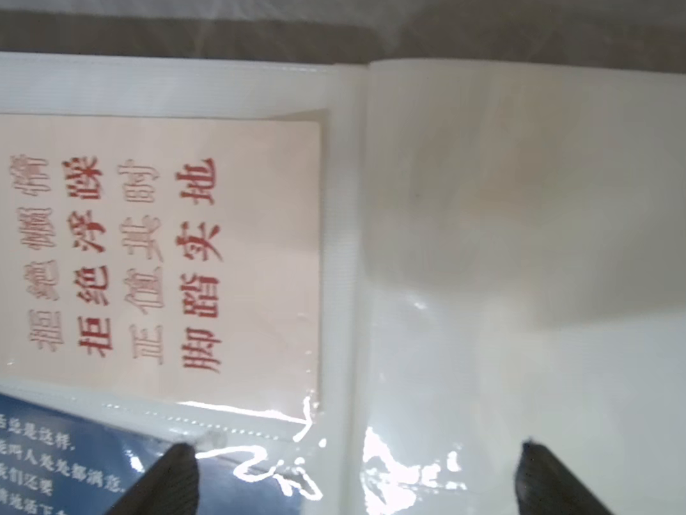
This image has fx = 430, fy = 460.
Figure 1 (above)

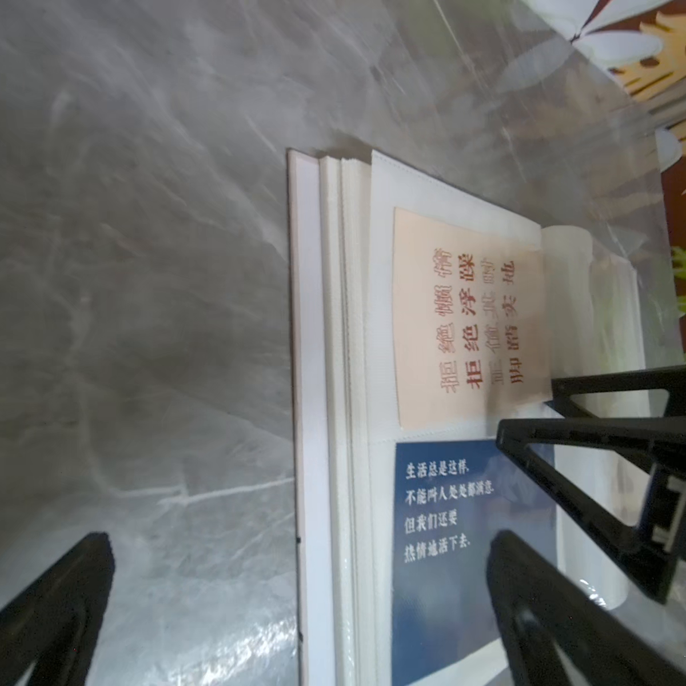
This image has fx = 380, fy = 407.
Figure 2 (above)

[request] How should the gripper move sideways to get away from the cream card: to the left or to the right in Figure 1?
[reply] Right.
